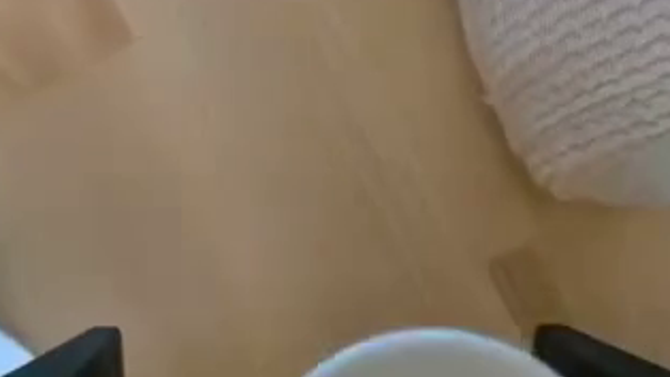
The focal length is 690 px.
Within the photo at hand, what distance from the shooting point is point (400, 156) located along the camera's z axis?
156mm

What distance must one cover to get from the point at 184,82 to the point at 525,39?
76 mm

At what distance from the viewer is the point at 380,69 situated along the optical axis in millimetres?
160

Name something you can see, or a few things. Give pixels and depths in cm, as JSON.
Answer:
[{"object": "gauze roll", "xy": [647, 37], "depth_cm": 11.4}]

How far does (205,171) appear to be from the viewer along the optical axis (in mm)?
154

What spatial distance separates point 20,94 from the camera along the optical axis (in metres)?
0.153

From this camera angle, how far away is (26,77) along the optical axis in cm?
15.4

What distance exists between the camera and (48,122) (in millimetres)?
153

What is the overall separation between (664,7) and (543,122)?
0.025m

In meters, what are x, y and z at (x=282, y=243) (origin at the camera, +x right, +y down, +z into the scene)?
(-0.012, 0.012, 0.151)

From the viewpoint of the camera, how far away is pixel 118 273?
14.9 centimetres

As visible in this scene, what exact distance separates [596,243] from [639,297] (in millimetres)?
14

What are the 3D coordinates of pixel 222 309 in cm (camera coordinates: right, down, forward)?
(-2.4, 2.6, 14.8)

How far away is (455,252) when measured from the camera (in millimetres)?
150
